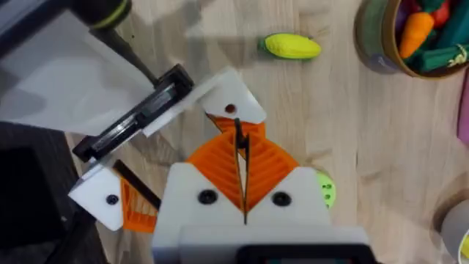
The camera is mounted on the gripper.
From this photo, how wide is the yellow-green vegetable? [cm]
I'd estimate 3.3 centimeters.
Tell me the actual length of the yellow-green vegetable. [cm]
Best guess, 8.7 centimeters.
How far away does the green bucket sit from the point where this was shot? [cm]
Depth: 37.4 centimeters.
